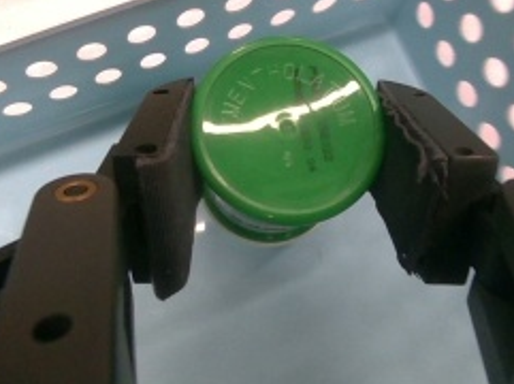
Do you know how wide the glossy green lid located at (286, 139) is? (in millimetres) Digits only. 38
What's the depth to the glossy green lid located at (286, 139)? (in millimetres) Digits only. 90
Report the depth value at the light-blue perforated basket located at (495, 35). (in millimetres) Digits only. 126
